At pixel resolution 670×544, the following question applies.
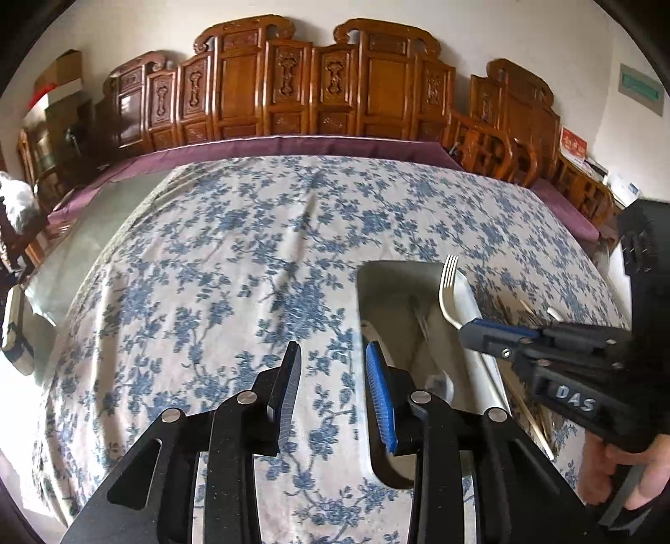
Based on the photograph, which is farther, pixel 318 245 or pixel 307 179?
pixel 307 179

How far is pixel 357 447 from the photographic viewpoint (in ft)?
0.62

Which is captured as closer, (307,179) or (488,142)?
(307,179)

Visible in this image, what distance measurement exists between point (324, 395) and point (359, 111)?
1.22 m

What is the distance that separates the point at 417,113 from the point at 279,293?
1197mm

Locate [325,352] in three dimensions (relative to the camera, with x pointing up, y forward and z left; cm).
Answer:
(-6.7, 24.8, 0.9)

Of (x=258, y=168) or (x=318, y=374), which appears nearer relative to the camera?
(x=318, y=374)

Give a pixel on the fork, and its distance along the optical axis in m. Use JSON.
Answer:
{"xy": [450, 293], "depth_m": 0.256}

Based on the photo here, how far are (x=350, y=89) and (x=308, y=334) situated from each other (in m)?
1.19

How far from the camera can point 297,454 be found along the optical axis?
0.595ft

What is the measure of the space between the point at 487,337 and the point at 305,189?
410 millimetres

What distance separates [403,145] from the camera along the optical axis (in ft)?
3.32

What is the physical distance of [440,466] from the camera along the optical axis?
1.90 inches

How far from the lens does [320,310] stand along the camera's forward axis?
282 millimetres

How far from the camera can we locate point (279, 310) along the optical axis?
0.28 m

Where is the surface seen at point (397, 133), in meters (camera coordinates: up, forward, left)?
(0.739, 1.072, -0.306)

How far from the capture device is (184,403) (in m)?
0.20

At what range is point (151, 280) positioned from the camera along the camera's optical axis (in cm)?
29.3
